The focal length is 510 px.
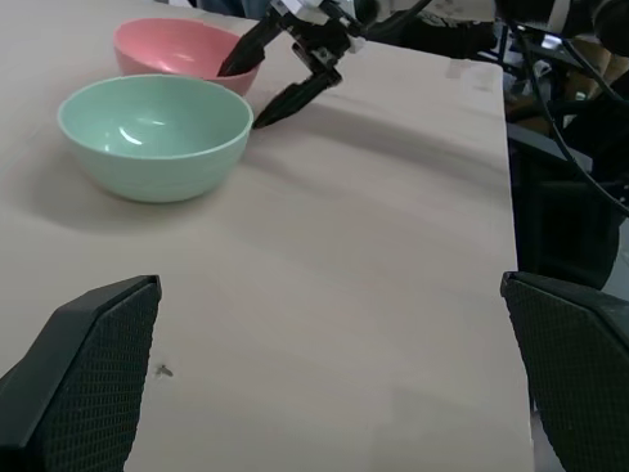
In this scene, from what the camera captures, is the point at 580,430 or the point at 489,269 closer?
the point at 580,430

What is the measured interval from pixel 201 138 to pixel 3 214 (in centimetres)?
16.0

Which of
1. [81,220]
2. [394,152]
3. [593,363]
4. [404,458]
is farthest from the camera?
[394,152]

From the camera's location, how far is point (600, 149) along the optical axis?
2.957 feet

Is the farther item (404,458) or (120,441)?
(404,458)

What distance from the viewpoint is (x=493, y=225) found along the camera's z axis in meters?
0.405

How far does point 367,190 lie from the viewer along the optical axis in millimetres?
421

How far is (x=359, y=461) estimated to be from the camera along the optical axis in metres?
0.233

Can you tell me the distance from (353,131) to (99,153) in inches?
10.35

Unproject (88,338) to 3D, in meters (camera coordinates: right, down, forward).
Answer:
(-0.032, 0.014, 0.069)

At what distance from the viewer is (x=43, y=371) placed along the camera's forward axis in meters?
0.063

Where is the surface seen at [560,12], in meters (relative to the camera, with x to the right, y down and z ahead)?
(0.173, -0.158, 0.367)

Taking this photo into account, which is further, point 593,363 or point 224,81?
point 224,81

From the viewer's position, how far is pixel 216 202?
37.3 centimetres

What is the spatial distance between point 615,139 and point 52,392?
1008 mm

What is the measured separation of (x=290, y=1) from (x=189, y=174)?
0.155 m

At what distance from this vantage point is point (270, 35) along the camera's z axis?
1.388 ft

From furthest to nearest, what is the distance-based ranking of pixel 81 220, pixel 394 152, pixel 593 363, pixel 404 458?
pixel 394 152, pixel 81 220, pixel 404 458, pixel 593 363

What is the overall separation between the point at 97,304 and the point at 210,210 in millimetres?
291

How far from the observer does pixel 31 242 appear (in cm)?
31.3

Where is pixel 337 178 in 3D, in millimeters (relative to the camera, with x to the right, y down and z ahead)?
(19, -48, 428)

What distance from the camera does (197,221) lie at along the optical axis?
35.1 cm

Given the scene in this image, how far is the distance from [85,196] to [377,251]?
21.3 centimetres
